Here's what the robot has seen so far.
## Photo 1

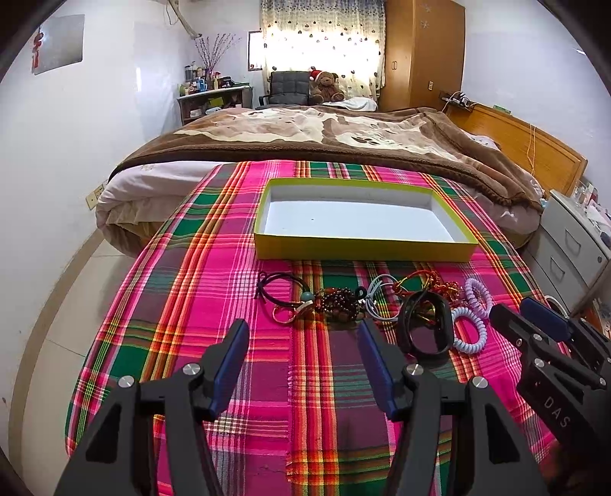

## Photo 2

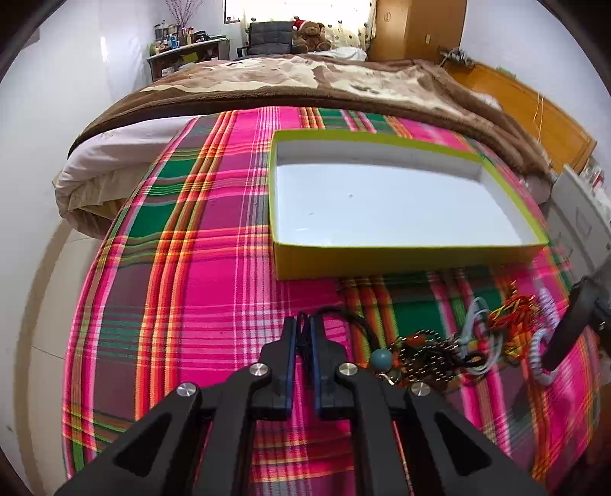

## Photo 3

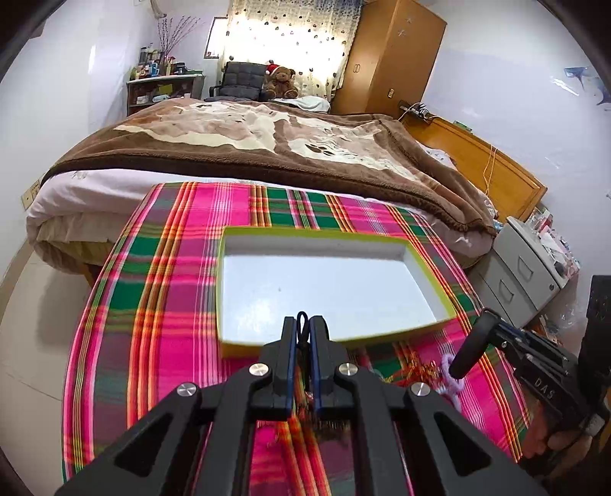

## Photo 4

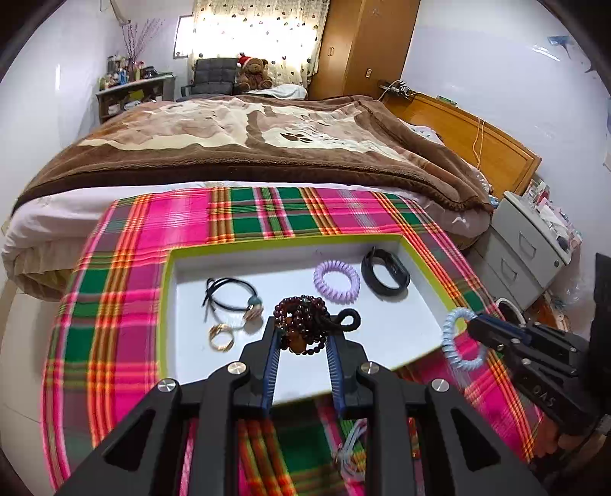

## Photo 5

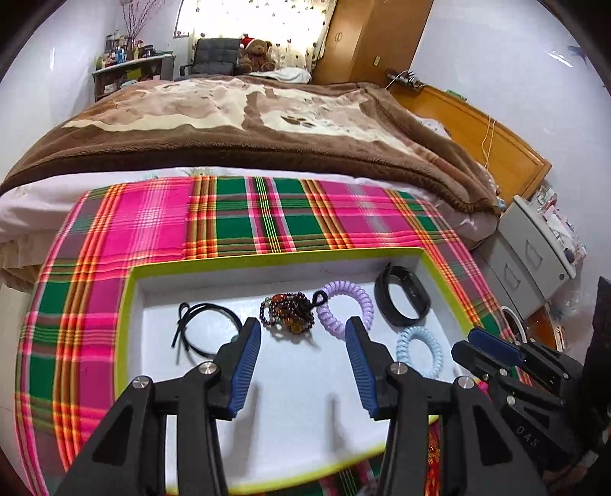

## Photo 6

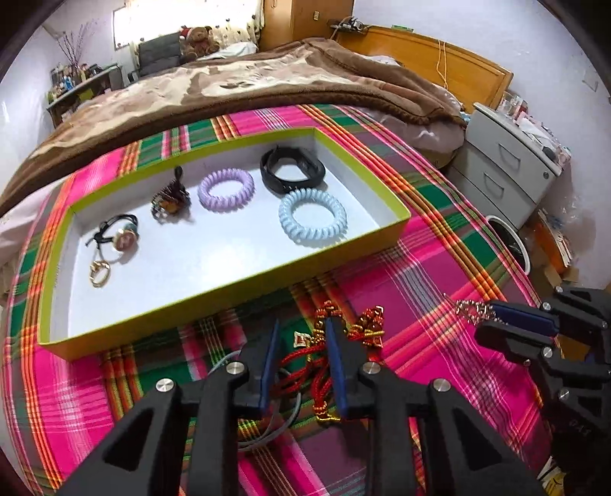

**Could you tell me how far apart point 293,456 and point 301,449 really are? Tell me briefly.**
roughly 0.6cm

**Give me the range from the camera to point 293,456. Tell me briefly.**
Around 9.3cm.

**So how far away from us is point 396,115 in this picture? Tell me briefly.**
52.1cm from the camera.

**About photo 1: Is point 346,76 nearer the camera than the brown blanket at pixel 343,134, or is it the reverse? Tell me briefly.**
The brown blanket at pixel 343,134 is the nearer one.

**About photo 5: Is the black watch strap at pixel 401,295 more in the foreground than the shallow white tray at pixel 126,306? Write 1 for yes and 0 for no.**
0

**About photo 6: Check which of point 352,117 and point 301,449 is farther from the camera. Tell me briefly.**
Point 352,117 lies farther out.

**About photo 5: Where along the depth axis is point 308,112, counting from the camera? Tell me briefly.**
Looks like 85.1cm.

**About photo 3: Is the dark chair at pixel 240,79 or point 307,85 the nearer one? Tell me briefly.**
The dark chair at pixel 240,79 is closer to the camera.

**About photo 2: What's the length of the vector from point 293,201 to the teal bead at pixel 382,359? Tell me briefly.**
13.4cm

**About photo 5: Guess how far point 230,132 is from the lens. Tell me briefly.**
Close to 47.8cm.

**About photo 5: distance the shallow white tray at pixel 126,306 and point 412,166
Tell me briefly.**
Best guess: 61.0cm.

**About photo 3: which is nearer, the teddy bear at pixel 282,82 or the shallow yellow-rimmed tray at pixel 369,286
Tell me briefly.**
The closer one is the shallow yellow-rimmed tray.

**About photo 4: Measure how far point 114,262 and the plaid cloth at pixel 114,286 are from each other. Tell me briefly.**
I get 3.9cm.

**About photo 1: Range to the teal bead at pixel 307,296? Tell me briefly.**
Depth: 20.9cm.

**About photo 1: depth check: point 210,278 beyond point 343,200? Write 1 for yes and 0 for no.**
0

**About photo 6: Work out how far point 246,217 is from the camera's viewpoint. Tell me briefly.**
Its depth is about 18.0cm.

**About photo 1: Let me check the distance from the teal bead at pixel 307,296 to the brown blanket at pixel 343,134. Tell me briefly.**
It comes to 99.4cm.

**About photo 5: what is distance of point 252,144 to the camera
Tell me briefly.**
Close to 39.2cm.

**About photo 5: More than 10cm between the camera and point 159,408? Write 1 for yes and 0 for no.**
0

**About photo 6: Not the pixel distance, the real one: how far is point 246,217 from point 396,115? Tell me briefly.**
They're about 59.1cm apart.

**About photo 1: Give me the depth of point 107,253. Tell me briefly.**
That's 103.5cm.

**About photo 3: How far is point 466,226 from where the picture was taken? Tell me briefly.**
Approximately 72.0cm.

